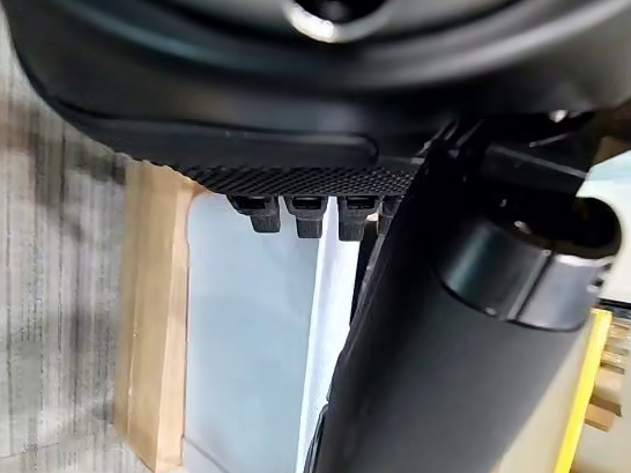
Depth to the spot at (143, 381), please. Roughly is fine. 0.55 meters.
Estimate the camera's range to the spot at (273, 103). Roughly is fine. 0.06 meters.
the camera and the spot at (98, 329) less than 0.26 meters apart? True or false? False.
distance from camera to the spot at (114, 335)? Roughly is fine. 0.61 meters.
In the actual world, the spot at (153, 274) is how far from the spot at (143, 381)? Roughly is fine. 0.17 meters.
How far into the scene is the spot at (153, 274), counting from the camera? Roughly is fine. 0.55 meters.
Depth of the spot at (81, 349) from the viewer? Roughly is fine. 0.58 meters.
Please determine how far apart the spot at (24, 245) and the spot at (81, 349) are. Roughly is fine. 0.18 meters.
